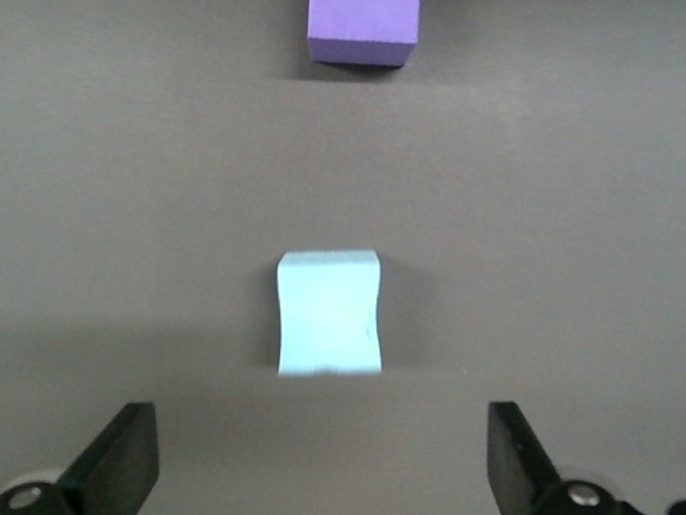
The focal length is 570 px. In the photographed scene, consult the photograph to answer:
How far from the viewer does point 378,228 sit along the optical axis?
37.9cm

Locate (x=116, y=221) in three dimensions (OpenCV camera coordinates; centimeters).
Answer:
(-15.1, -2.5, 37.7)

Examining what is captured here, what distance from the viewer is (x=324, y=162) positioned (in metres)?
0.373

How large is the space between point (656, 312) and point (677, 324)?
1.8cm

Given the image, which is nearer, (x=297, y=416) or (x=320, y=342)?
(x=320, y=342)

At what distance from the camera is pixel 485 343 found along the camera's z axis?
1.276 feet

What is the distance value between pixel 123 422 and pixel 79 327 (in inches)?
10.85

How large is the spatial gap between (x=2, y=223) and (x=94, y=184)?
0.222 ft

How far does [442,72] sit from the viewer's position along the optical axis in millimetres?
367

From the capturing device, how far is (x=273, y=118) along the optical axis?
0.369 meters

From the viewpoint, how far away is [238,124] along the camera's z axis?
0.369 m

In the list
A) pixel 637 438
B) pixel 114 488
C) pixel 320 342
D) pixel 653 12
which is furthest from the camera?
pixel 637 438

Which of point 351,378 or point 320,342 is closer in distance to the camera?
point 320,342

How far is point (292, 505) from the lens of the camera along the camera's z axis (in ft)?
1.319

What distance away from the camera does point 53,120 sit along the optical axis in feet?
1.207

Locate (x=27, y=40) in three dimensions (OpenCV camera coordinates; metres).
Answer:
(-0.208, -0.143, 0.361)

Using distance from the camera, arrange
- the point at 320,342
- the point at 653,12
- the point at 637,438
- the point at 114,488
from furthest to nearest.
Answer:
1. the point at 637,438
2. the point at 653,12
3. the point at 320,342
4. the point at 114,488

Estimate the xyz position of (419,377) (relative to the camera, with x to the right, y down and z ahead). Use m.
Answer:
(0.052, 0.081, 0.391)

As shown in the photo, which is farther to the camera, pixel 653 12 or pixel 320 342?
pixel 653 12

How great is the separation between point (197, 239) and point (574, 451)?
29.8cm

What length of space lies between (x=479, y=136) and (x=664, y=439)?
0.819 feet

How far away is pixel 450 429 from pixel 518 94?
0.765 ft

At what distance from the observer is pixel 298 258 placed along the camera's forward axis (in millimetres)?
373
